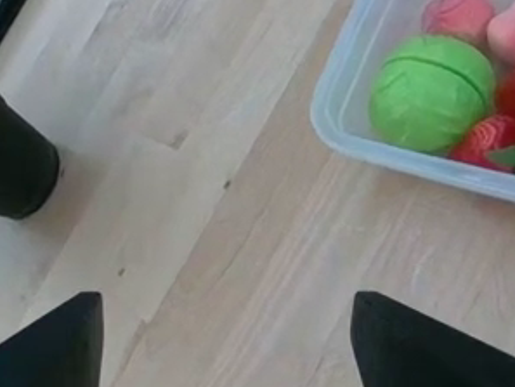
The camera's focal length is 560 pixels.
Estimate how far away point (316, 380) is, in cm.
26.0
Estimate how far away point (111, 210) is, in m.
0.366
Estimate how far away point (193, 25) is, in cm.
38.1
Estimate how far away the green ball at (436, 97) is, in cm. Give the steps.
Actual span: about 4.7 cm
Opposite edges: (380, 69), (480, 119)
Span in pixels = sqrt((480 - 380)^2 + (119 - 69)^2) = 112 px
Distance from the camera = focal length * actual span / span in pixels = 560 * 4.7 / 112 = 23.5 cm
